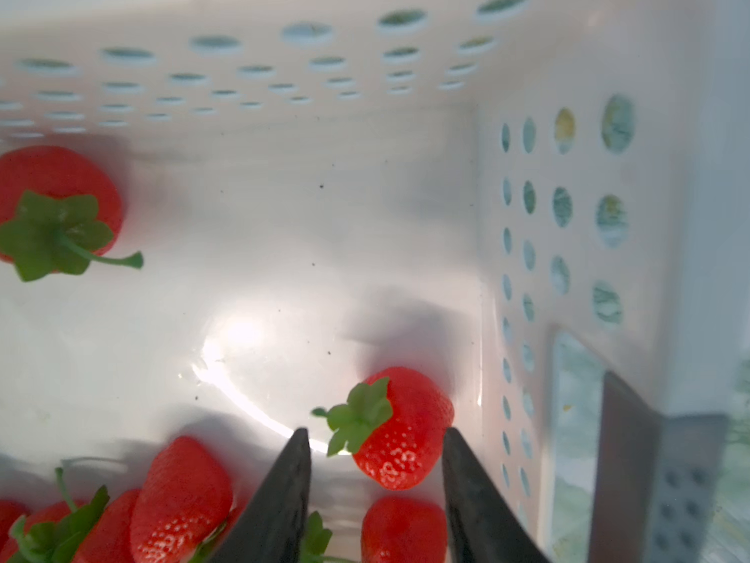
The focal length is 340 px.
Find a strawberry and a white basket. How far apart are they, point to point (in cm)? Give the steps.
Strawberry: pixel (390, 426), depth ≈ 11.9 cm
White basket: pixel (319, 219), depth ≈ 13.0 cm
Offset across the image ≈ 7.4 cm
Depth offset = 13.0 - 11.9 = 1.1 cm
Straight-line distance = √(offset across the image² + depth offset²) = √(7.4² + 1.1²) = 7.5 cm
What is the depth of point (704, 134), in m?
0.044
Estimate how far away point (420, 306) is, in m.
0.137
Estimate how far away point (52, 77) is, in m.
0.068
